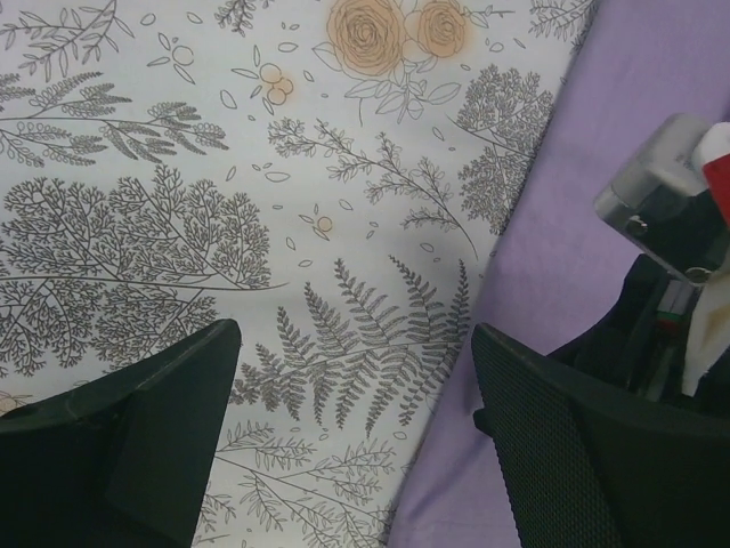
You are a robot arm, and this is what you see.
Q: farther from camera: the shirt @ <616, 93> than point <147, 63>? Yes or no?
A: Yes.
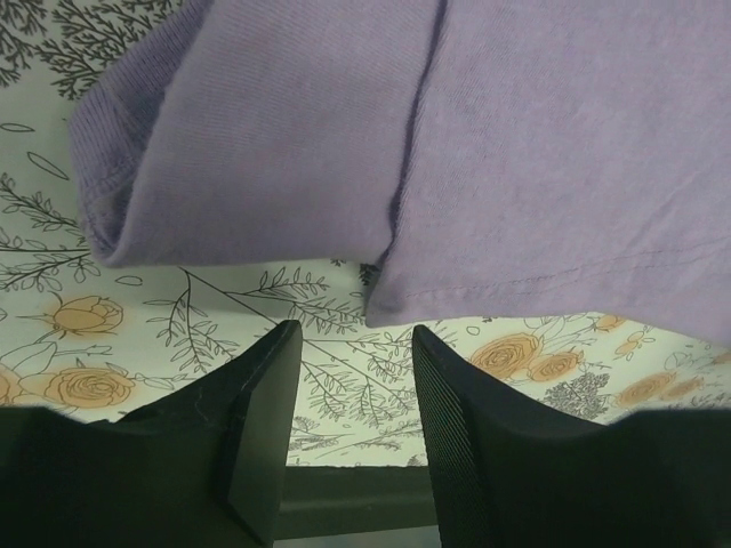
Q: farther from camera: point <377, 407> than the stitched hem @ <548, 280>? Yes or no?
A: Yes.
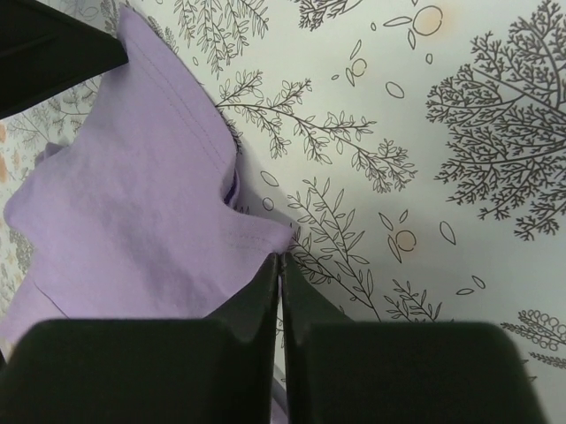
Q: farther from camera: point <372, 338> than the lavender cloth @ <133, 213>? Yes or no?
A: No.
